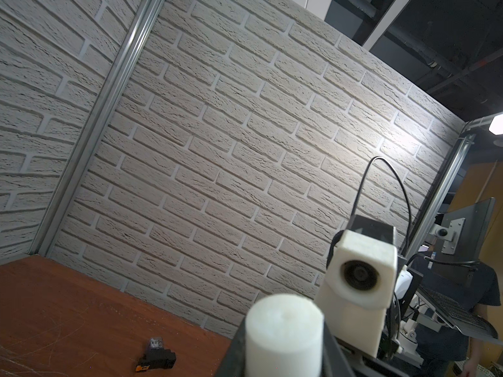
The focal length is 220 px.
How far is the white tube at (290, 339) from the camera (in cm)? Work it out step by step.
Physical span ≈ 2.3 cm
Edges: (245, 339), (322, 340)
Span in the image = √((322 - 245)² + (340 - 339)²) = 77 px
Distance = focal length · physical span / span in the image = 220 · 2.3 / 77 = 6.6 cm
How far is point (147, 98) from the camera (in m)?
0.630
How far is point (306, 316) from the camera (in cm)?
7.0
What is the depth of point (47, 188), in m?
0.575
